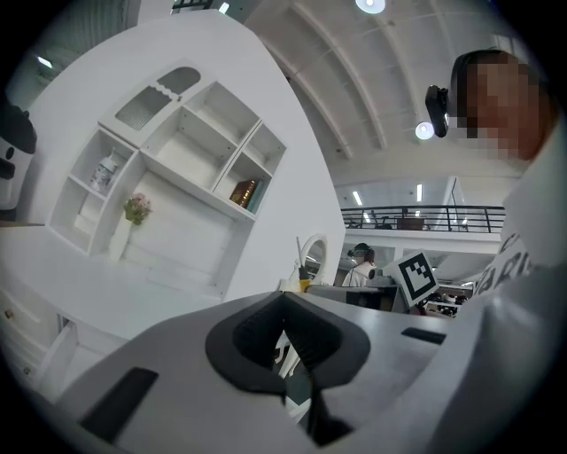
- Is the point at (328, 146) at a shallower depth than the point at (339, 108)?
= No.
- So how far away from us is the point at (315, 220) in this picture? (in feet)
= 5.7
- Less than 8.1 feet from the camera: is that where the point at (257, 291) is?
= Yes.
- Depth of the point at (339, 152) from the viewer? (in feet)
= 18.9
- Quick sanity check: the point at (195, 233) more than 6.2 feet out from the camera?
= No.
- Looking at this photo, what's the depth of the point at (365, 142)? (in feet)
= 16.2
